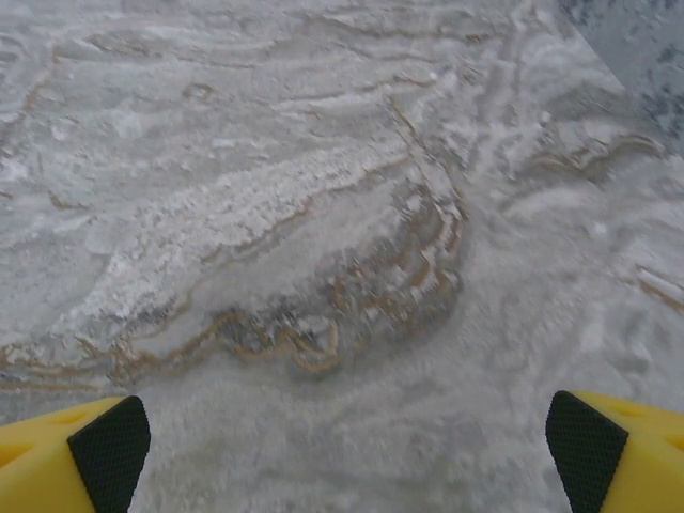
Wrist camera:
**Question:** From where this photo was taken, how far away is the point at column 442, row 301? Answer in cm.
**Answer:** 16.8

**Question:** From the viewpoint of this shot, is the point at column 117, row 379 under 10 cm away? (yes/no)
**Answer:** no

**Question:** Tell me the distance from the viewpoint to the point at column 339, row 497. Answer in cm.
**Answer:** 13.4

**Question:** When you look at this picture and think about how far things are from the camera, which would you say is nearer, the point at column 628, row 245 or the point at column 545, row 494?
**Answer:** point at column 545, row 494

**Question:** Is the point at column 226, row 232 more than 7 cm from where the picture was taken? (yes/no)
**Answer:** yes

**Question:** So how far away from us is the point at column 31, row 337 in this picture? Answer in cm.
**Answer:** 14.7

